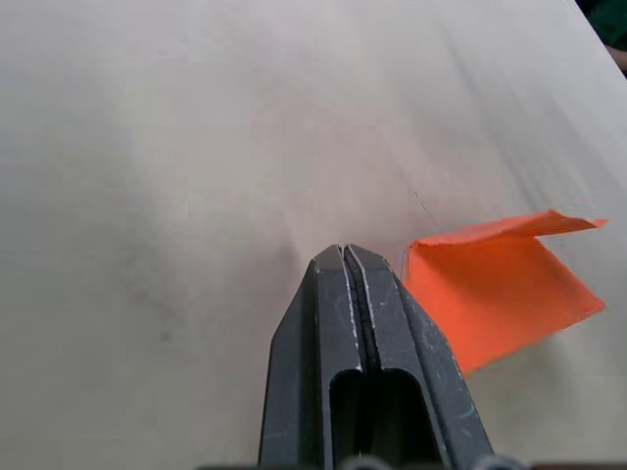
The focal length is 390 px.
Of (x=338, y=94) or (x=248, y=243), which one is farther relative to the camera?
(x=338, y=94)

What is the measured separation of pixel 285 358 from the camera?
0.209ft

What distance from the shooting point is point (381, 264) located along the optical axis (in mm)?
81

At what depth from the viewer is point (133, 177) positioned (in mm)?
108

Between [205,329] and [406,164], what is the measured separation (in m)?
0.116

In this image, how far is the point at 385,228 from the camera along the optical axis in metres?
0.146

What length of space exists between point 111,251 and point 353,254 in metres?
0.061

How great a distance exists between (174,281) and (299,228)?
4.3 centimetres

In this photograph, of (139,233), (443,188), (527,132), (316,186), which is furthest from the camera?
(527,132)

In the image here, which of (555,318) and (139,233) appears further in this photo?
(555,318)

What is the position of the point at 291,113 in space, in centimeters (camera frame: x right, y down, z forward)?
(-1.0, -4.7, 15.4)

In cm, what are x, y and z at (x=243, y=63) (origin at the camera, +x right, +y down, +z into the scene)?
(-2.9, -6.7, 15.3)

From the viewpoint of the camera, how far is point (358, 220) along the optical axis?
0.142 m

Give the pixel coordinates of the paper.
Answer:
(495, 288)

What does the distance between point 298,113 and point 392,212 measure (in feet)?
0.179

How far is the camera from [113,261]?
97 mm

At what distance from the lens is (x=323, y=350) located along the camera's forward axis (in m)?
0.061

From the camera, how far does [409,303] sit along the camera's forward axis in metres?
0.072
